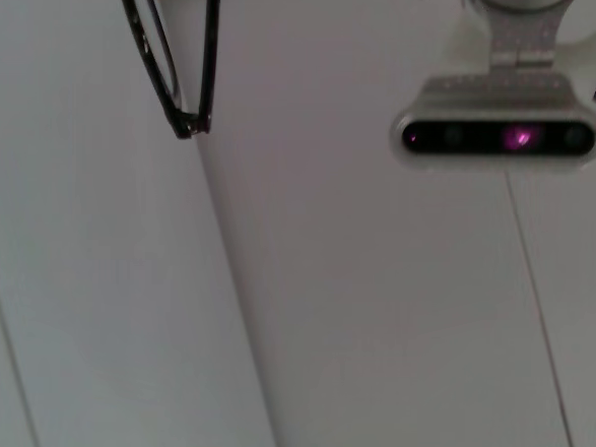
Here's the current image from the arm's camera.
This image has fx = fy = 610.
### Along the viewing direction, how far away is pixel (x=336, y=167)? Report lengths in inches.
That's 30 inches.

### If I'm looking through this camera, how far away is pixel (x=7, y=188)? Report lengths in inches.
About 24 inches from the camera.

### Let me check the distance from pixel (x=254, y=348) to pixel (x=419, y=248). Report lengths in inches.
Close to 10 inches.

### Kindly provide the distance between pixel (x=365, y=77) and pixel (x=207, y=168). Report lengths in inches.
Roughly 9 inches in a straight line.

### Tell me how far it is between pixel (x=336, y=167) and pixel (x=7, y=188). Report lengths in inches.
I get 15 inches.

